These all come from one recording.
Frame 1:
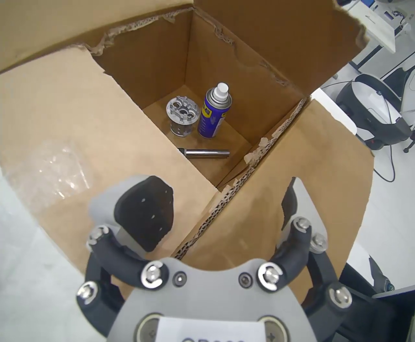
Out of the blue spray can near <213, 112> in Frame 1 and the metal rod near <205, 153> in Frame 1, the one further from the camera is the metal rod.
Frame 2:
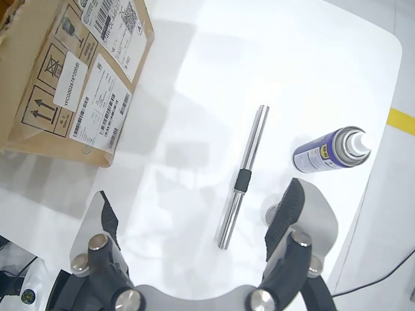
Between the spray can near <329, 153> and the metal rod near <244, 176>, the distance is 4 in.
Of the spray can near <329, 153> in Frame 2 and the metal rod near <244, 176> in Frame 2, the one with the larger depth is the metal rod.
